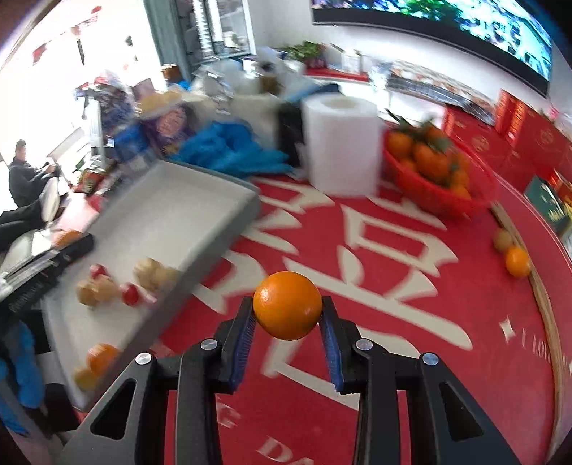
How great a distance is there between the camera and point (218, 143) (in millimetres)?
277

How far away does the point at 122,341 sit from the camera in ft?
0.500

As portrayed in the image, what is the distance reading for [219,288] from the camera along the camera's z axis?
0.188 metres

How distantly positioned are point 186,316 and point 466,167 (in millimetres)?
363

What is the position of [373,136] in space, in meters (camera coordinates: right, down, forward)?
(0.085, -0.095, 0.192)

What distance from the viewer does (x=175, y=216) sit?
25.3 centimetres

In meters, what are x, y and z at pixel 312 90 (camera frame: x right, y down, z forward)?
(0.037, -0.202, 0.270)

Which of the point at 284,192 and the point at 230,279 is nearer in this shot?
the point at 230,279

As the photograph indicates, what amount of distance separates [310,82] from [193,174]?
22.2 centimetres

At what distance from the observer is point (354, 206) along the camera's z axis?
23.4 centimetres

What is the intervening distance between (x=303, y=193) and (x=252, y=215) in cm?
6.8

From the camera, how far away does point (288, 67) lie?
0.257m

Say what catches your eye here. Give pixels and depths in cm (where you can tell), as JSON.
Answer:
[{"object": "paper roll", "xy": [343, 142], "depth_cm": 19.7}, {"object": "tan fruit", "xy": [503, 239]}, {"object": "smooth orange", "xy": [287, 305], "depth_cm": 9.6}, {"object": "tray", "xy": [169, 214], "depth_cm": 25.6}]

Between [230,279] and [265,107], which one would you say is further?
[265,107]

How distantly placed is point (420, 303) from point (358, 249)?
0.253ft

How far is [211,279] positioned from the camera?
19.4 centimetres

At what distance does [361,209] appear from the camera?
23.1 cm

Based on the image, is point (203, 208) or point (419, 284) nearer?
point (419, 284)
